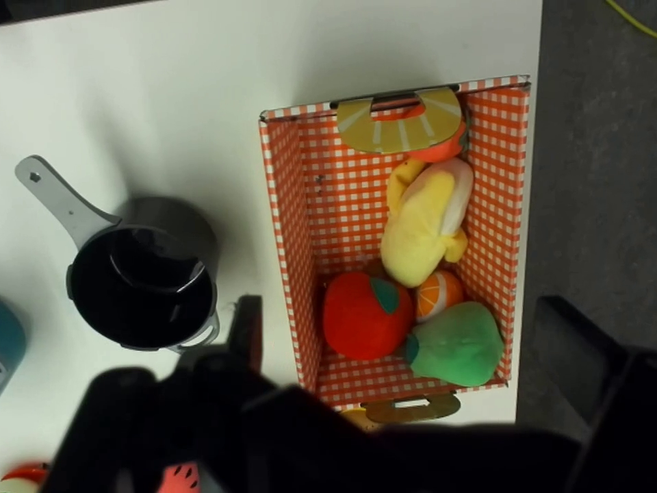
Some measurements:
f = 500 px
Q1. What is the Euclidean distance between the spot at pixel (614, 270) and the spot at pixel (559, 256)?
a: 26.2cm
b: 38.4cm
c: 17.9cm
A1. c

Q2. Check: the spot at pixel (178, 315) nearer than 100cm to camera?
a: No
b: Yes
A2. b

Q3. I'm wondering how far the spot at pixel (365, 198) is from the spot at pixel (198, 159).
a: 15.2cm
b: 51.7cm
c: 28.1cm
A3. a

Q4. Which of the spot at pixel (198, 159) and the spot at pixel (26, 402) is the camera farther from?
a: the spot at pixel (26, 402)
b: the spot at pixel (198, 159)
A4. a

